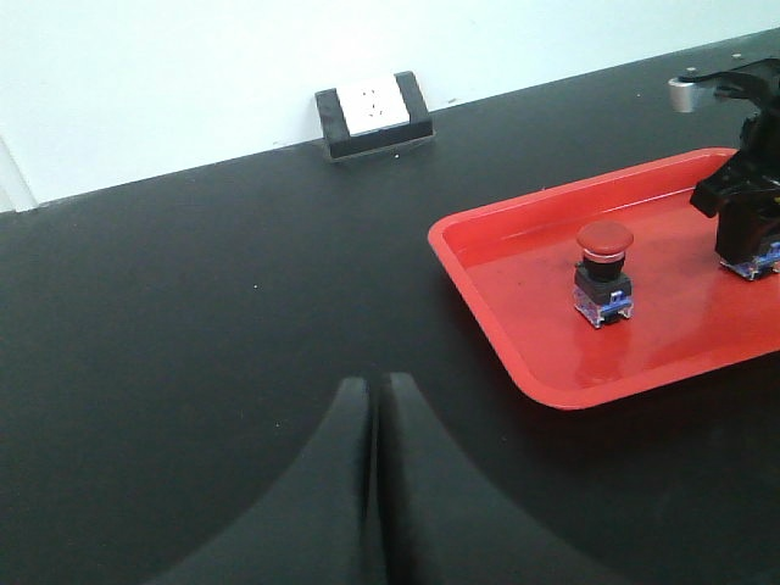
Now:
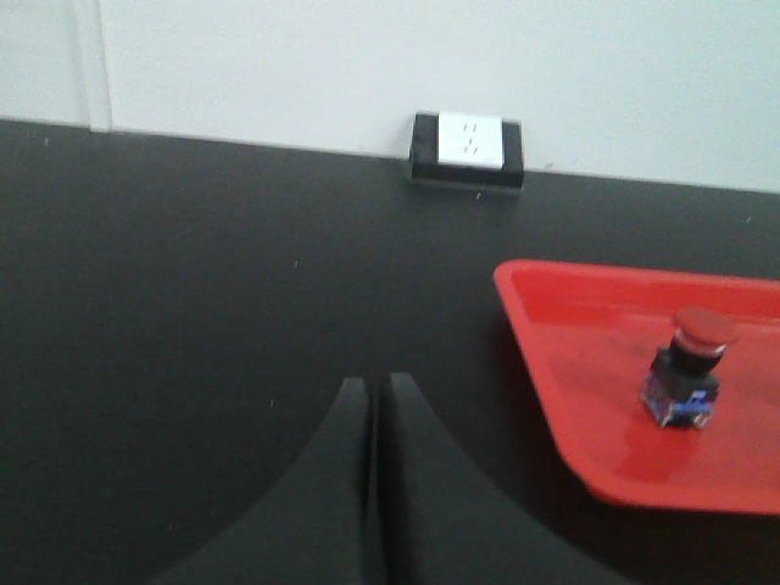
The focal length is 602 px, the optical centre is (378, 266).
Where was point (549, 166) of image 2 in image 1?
[451, 102]
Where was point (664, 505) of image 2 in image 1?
[606, 400]
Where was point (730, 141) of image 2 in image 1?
[605, 24]
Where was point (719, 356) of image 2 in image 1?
[623, 258]
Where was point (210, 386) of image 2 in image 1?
[221, 426]
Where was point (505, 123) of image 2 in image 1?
[398, 76]
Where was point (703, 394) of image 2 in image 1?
[620, 292]
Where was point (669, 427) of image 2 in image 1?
[604, 324]
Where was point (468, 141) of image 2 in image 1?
[372, 107]
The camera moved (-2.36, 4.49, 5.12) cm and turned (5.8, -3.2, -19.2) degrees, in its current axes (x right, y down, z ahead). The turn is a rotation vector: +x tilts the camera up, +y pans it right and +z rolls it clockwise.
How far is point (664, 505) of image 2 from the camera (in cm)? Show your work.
In image 1: (606, 400)
Lens distortion: small
Corrected for the turn = (606, 400) rotated by (-5.8, 3.2, 19.2) degrees = (582, 546)
Shift in x = 582 − 664 = -82 px
Pixels from centre = 582 − 378 = 204 px
Depth = (focal length × move right − pixels from centre × move ahead) / shift = (602 × (-2.36) − 204 × 5.12) / (-82) = (-1420.72 − 1044.48) / (-82) = -2465.2 / (-82) = 30.1 cm
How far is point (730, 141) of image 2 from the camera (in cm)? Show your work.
In image 1: (605, 24)
Lens distortion: small
Corrected for the turn = (605, 24) rotated by (-5.8, 3.2, 19.2) degrees = (694, 178)
Shift in y = 178 − 141 = 37 px
Pixels from centre = 178 − 266 = -88 px
Depth = (focal length × move down − pixels from centre × move ahead) / shift = (602 × 4.49 − (-88) × 5.12) / 37 = (2702.98 − (-450.56)) / 37 = 3153.54 / 37 = 85.2 cm
